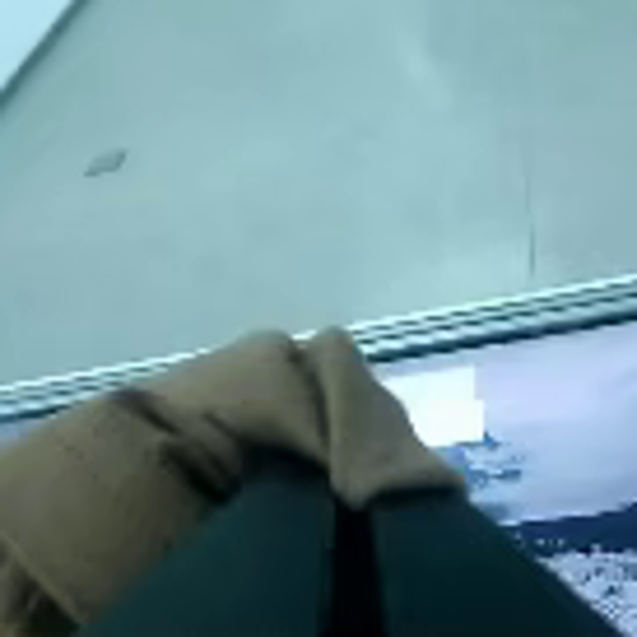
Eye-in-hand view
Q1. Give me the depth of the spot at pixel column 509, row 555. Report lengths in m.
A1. About 0.116 m

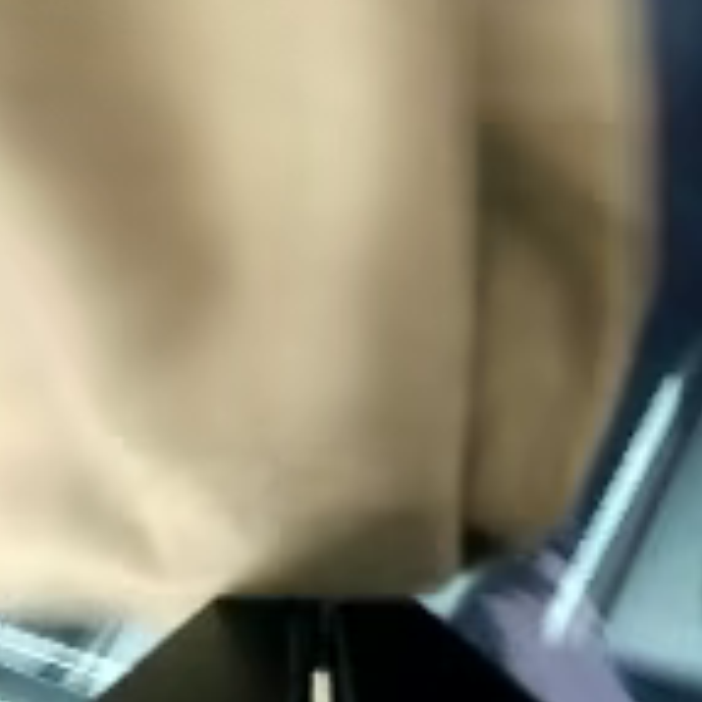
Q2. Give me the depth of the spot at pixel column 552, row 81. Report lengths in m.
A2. About 0.131 m

